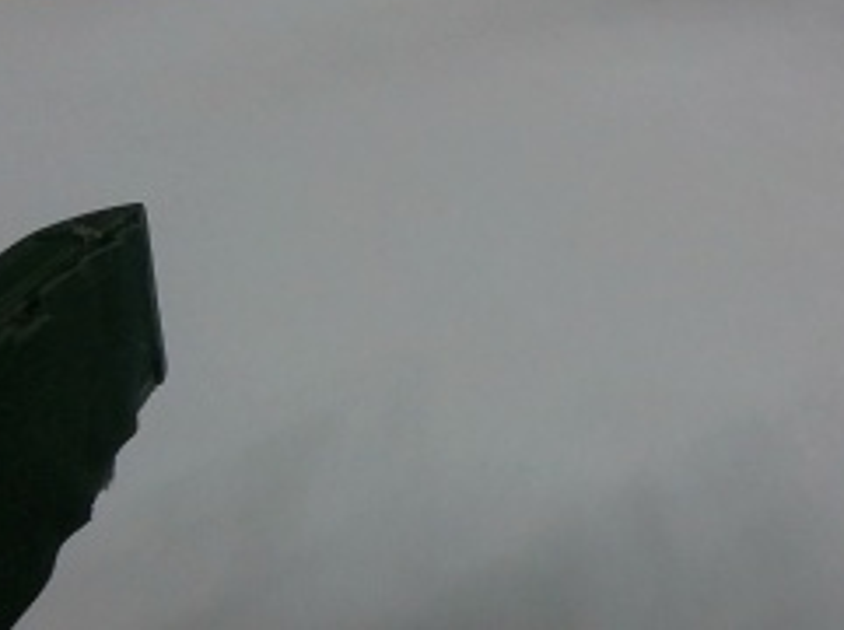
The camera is 15.4cm above the table.
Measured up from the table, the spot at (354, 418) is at 0.0cm.
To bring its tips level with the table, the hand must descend 7.6cm.
